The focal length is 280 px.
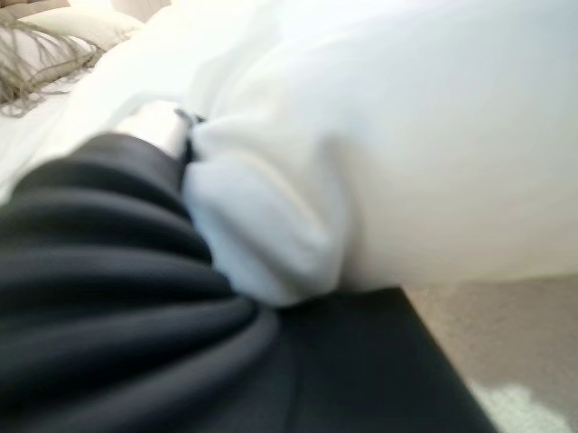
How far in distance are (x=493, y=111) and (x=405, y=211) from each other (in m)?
0.034

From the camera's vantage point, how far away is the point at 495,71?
0.252 ft

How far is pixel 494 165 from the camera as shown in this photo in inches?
3.10

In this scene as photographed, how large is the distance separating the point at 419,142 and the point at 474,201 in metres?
0.023

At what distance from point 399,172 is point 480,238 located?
0.031 m

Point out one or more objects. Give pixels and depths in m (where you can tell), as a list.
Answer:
- tasselled pillow (36, 45)
- duvet (271, 226): 0.074 m

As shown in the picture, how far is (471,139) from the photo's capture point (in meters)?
0.079

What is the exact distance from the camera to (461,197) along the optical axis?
0.081 m

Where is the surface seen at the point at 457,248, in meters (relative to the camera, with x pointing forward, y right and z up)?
(0.085, 0.056, -0.016)

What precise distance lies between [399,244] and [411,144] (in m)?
0.029

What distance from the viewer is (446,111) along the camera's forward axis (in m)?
0.079

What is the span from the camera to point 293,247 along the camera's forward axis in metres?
0.075

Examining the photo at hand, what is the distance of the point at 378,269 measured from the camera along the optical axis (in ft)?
0.294

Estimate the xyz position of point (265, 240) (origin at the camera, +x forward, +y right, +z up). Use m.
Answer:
(0.075, -0.001, -0.012)

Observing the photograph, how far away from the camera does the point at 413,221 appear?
0.083m
